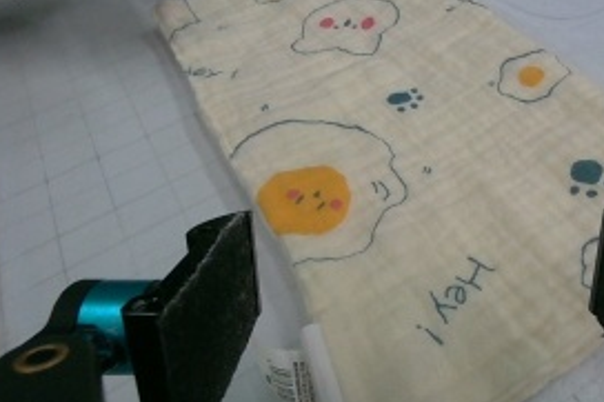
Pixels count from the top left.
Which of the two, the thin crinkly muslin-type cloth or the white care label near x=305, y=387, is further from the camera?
thin crinkly muslin-type cloth
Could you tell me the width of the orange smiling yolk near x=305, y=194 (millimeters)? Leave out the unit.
34
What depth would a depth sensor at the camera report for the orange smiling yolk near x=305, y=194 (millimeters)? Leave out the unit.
179
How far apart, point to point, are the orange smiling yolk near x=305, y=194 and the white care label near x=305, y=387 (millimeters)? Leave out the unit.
71
